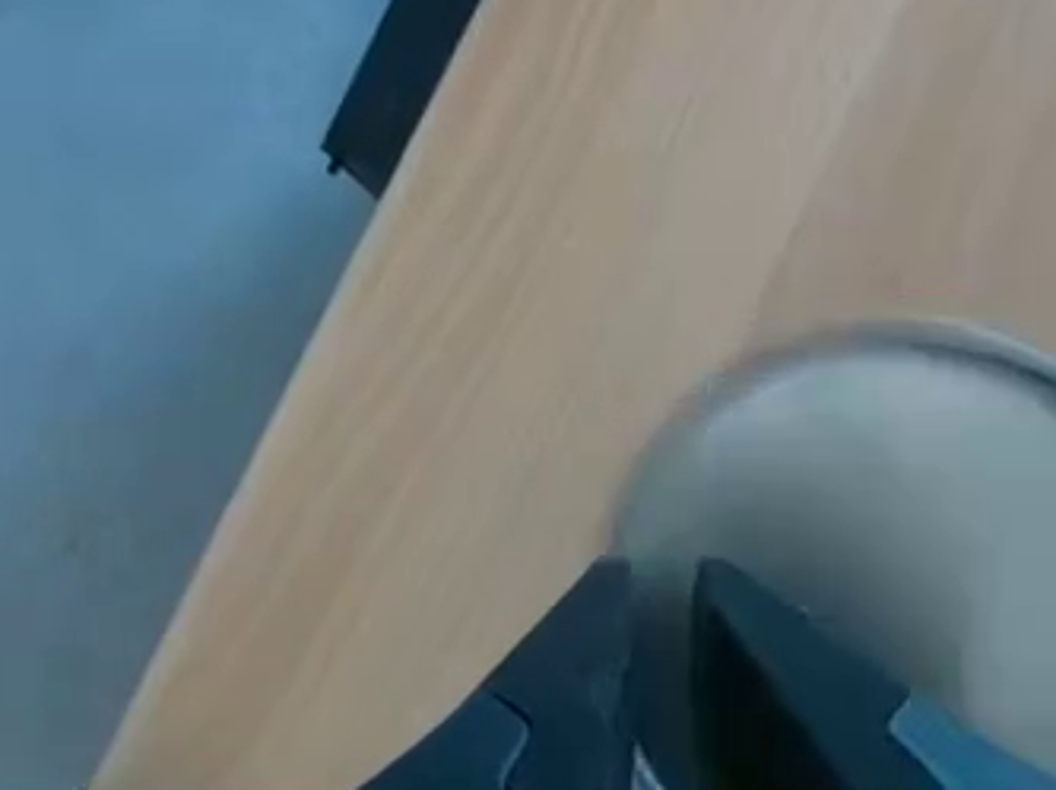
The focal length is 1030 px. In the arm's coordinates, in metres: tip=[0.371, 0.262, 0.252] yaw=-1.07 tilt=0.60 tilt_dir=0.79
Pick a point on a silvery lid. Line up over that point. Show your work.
Silvery lid: pixel (921, 559)
Going straight down, the gripper lands at: (716, 633)
Gap right in the picture ≈ 0.027 m
Gap up in the picture ≈ 0.004 m
Picture right, in the arm's axes = (cos(yaw), sin(yaw)) = (cos(-1.07), sin(-1.07)) = (0.480, -0.877)
Picture up, in the arm's axes = (-sin(yaw), cos(yaw)) = (0.877, 0.480)
Move = gap right × picture right + gap up × picture up = 0.027 × (0.480, -0.877) + 0.004 × (0.877, 0.480) = (0.016, -0.022) m
Goal = tip + move = (0.371, 0.262) + (0.016, -0.022) = (0.387, 0.240) m
Distance to move = √(0.016² + (-0.022)²) = 0.027 m
Lined up already (within 0.02 m)? 0.027 ≥ 0.02, so no
